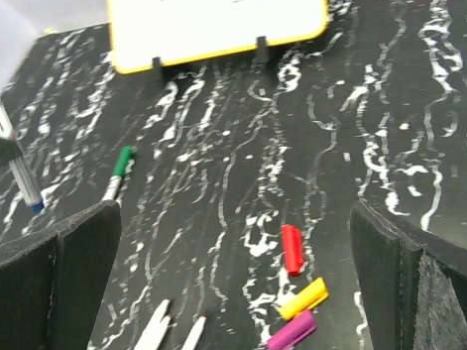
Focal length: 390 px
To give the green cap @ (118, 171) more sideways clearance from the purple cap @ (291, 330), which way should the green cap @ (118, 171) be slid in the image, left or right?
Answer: Left
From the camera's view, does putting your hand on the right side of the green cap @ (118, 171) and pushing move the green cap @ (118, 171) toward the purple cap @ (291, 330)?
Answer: No
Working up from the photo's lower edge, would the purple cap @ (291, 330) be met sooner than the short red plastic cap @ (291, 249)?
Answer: Yes
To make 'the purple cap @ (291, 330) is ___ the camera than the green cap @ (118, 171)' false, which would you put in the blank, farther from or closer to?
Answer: Farther from
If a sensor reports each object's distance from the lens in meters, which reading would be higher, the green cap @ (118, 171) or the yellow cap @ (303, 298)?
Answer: The green cap
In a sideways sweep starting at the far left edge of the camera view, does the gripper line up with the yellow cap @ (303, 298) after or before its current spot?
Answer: After
